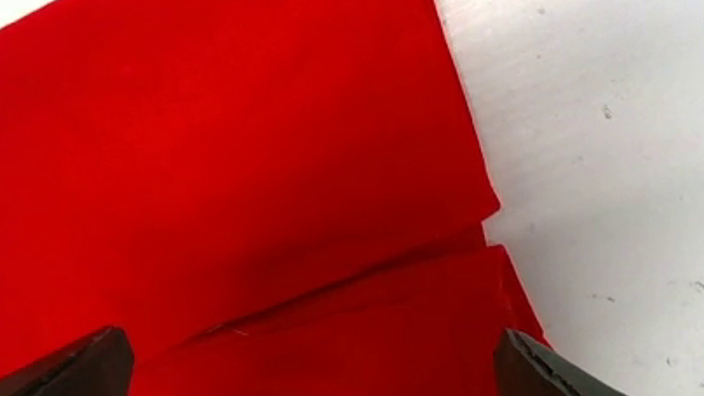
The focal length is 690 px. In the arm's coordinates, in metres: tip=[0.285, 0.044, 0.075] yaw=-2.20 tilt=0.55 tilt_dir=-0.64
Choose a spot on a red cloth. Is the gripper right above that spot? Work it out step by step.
Red cloth: at (225, 136)
Going straight down, the gripper lands at: (319, 255)
Gap right in the picture ~ -0.027 m
Gap up in the picture ~ 0.036 m
Picture right, in the arm's axes = (cos(yaw), sin(yaw)) = (cos(-2.20), sin(-2.20)) = (-0.589, -0.808)
Picture up, in the arm's axes = (-sin(yaw), cos(yaw)) = (0.808, -0.589)
Move = gap right * picture right + gap up * picture up = -0.027 * (-0.589, -0.808) + 0.036 * (0.808, -0.589) = (0.045, 0.001) m
New position = tip + move = (0.285, 0.044) + (0.045, 0.001) = (0.330, 0.045) m
Length of the move = sqrt(0.045**2 + 0.001**2) = 0.045 m
Lined up (within 0.02 m)? 0.045 >= 0.02, so no
